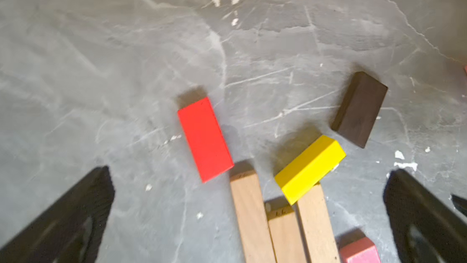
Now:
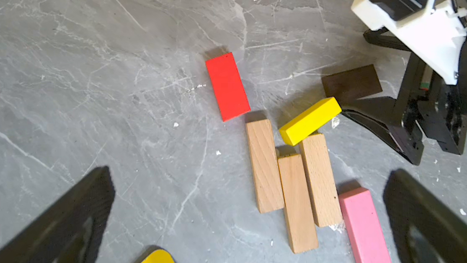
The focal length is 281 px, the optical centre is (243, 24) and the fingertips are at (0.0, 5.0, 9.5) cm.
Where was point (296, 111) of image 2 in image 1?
[289, 156]
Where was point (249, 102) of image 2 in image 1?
[232, 153]
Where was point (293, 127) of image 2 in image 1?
[290, 184]
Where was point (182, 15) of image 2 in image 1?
[148, 52]
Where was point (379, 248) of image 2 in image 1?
out of view
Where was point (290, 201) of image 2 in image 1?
out of view
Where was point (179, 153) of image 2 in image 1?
[155, 220]
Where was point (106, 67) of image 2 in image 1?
[60, 127]
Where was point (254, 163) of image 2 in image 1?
[241, 228]
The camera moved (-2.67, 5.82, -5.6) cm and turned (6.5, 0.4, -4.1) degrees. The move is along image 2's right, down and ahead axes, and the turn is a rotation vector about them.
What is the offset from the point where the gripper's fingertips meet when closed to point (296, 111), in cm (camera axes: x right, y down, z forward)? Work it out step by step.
In image 1: (289, 156)
Lens distortion: small
Corrected for the turn = (289, 156) rotated by (-6.5, -0.4, 4.1) degrees = (279, 200)
Parallax in y = 200 - 111 = 89 px
Pixels from centre = 200 - 24 = 176 px
Depth = (focal length * move down - pixels from centre * move ahead) / parallax = (281 * 5.82 - 176 * (-5.6)) / 89 = (1635.42 - (-985.6)) / 89 = 2621.02 / 89 = 29.4 cm
Right of the camera ≈ 5.6 cm
Down from the camera ≈ 8.5 cm
Offset = (right, down, depth) - fingertips = (5.6, 8.5, 29.4) - (0.0, 5.0, 9.5) = (5.6, 3.5, 19.9) cm
Between the fingers? no
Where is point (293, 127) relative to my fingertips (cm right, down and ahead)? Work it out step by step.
In image 1: (290, 184)
Lens distortion: small
Corrected for the turn = (290, 184) rotated by (-6.5, -0.4, 4.1) degrees = (278, 232)
Parallax in y = 232 - 127 = 105 px
Pixels from centre = 232 - 24 = 208 px
Depth = (focal length * move down - pixels from centre * move ahead) / parallax = (281 * 5.82 - 208 * (-5.6)) / 105 = (1635.42 - (-1164.8)) / 105 = 2800.22 / 105 = 26.7 cm
Right of the camera ≈ 4.7 cm
Down from the camera ≈ 9.2 cm
Offset = (right, down, depth) - fingertips = (4.7, 9.2, 26.7) - (0.0, 5.0, 9.5) = (4.7, 4.2, 17.2) cm
Between the fingers? no
